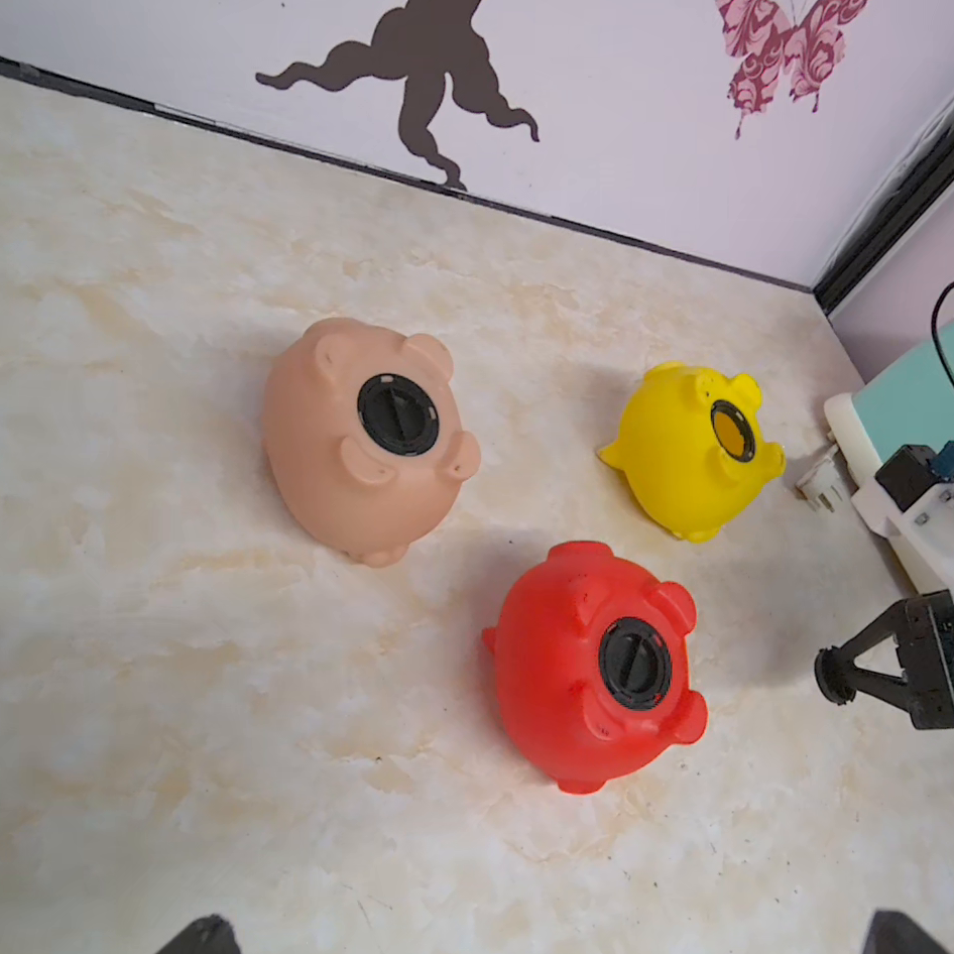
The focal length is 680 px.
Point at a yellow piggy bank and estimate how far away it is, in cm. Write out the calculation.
Pixel: (693, 457)
Edge pixels: (636, 497), (756, 383)
Size in the image = √((756 − 636)² + (497 − 383)²) = 166 px
True size ≈ 11.4 cm
Depth = focal length × true size / size in the image = 680 × 11.4 / 166 = 46.7 cm
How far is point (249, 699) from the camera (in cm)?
33.7
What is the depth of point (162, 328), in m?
0.417
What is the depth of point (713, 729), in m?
0.454
